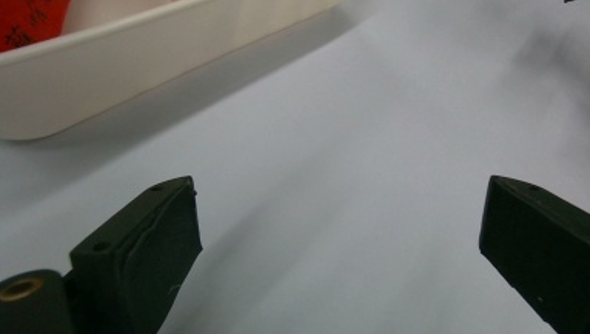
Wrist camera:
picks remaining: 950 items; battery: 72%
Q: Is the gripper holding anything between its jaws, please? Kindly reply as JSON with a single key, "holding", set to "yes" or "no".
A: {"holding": "no"}
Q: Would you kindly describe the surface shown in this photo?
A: It is a smooth, plain, pale grey or white surface with soft shadows across it.
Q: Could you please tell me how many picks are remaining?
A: 950 items
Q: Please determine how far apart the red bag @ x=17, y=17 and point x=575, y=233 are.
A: About 17.5 centimeters apart.
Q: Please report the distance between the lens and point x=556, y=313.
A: Close to 6.7 centimeters.
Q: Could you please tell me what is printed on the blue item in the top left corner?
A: The item in the top left corner is red rather than blue, and it has dark, character-like markings on it.
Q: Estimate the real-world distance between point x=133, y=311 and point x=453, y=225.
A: It's about 16.0 centimeters.
